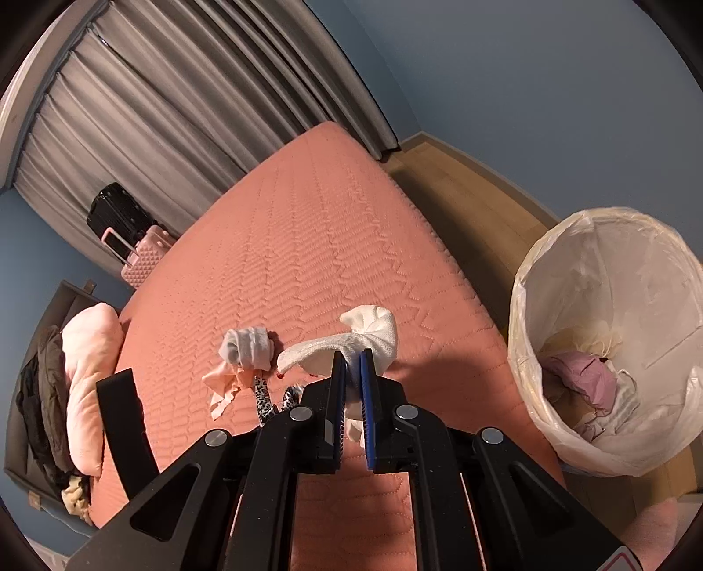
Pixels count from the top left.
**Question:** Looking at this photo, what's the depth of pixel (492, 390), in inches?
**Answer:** 6.9

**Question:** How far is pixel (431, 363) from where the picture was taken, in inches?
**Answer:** 8.4

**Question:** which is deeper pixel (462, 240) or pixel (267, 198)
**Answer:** pixel (462, 240)

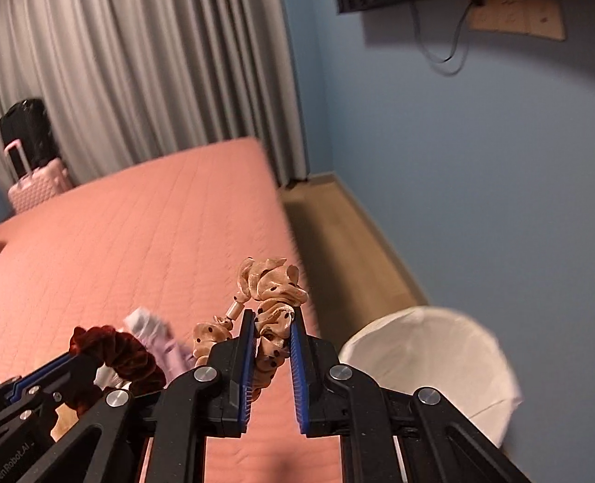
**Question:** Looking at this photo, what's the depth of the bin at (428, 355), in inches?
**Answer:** 15.7

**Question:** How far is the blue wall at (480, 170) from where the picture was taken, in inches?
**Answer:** 21.8

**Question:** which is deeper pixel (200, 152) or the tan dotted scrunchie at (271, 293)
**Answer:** pixel (200, 152)

